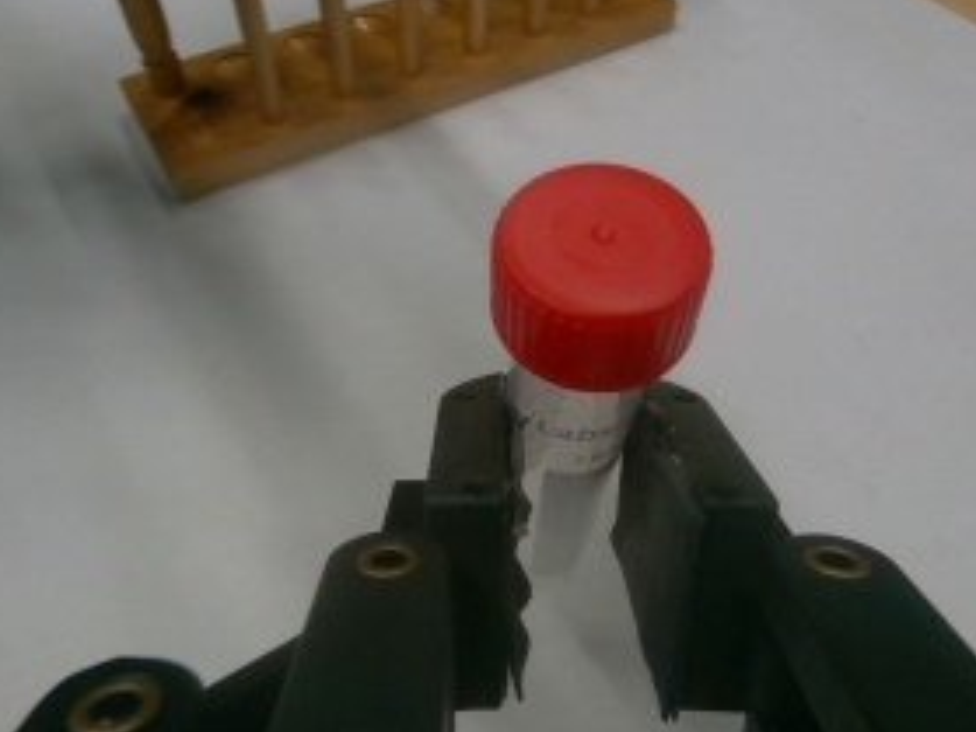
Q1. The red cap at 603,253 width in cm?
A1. around 2 centimetres

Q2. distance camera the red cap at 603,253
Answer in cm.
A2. around 7 centimetres

